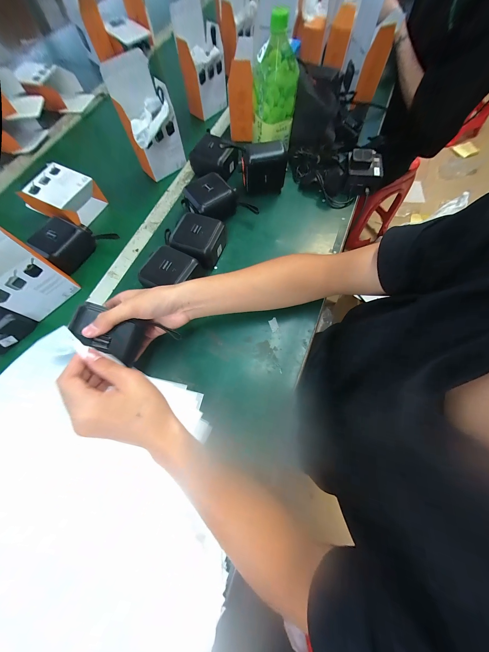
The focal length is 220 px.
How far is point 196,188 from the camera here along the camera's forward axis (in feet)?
1.501

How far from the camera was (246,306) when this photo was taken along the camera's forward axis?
1.189 ft

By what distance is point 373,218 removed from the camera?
1460 millimetres

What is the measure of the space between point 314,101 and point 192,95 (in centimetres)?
36.9

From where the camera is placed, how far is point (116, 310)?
0.285 meters

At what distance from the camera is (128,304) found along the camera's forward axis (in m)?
0.291

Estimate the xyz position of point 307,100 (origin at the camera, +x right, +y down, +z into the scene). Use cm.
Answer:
(13.9, -49.8, 48.2)

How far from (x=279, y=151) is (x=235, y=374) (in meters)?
0.444

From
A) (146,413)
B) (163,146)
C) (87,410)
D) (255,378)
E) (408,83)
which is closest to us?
(87,410)

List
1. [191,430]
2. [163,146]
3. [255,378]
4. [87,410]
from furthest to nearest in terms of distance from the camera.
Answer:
[163,146] → [255,378] → [191,430] → [87,410]

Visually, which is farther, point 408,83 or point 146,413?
point 408,83

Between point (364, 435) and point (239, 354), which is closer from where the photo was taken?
point (364, 435)

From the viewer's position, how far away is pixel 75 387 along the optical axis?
0.738ft

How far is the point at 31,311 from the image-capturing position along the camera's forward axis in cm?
40.6

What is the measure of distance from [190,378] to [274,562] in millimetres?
250

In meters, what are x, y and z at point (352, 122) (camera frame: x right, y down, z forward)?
(0.269, -0.506, 0.540)

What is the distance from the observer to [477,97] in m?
0.638

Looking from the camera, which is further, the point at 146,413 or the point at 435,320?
the point at 146,413

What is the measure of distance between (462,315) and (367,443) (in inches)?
6.15

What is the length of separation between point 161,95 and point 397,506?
758 mm

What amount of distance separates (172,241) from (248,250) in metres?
0.161

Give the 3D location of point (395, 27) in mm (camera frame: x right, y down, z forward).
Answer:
(347, -686, 501)

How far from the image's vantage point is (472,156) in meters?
1.559
